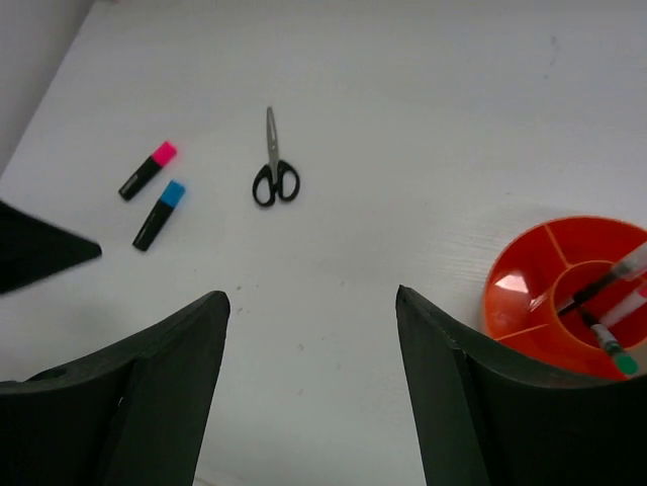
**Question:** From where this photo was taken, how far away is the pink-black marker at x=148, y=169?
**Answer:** The camera is 572 mm from the pink-black marker at x=148, y=169.

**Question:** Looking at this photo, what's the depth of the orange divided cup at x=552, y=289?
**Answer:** Around 277 mm.

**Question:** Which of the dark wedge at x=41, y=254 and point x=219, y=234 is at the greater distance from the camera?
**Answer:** Point x=219, y=234 is further.

